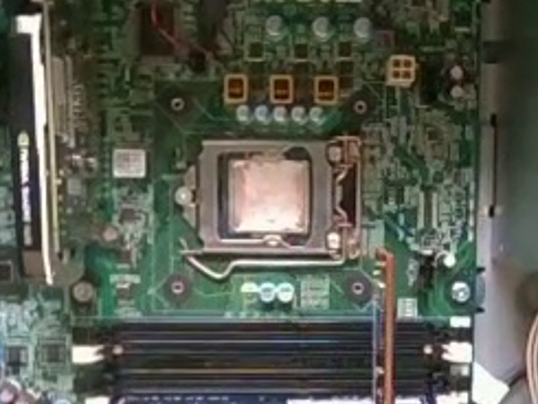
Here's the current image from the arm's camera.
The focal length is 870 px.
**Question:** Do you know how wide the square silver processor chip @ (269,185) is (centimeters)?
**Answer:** around 3.4 centimeters

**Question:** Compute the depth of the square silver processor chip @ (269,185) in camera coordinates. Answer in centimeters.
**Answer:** around 35.5 centimeters

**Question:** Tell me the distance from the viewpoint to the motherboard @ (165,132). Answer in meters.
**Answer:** around 0.356 meters

